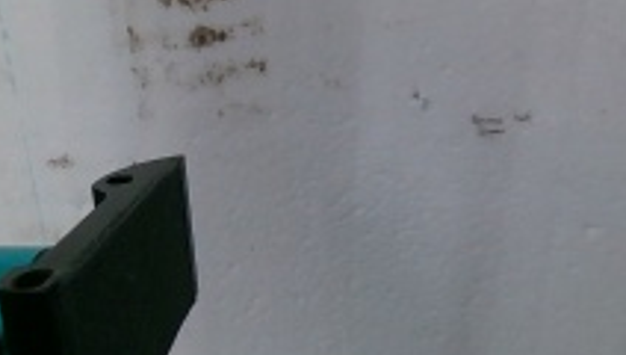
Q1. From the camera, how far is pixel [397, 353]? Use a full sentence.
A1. The depth of pixel [397, 353] is 194 mm.

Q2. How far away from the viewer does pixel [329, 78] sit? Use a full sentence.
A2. The estimated depth of pixel [329, 78] from the camera is 175 mm.

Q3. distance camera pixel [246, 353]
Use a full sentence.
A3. The camera sees pixel [246, 353] at a depth of 204 mm.

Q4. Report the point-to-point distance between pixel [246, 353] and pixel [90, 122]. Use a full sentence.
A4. The segment joining pixel [246, 353] and pixel [90, 122] has a length of 84 mm.

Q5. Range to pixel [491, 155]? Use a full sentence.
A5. Pixel [491, 155] is at a depth of 172 mm.

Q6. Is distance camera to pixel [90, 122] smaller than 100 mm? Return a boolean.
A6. False

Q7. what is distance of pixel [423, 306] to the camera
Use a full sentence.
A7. Seen from the camera, pixel [423, 306] lies at a depth of 188 mm.

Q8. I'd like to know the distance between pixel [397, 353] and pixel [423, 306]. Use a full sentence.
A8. The direct distance between pixel [397, 353] and pixel [423, 306] works out to 18 mm.

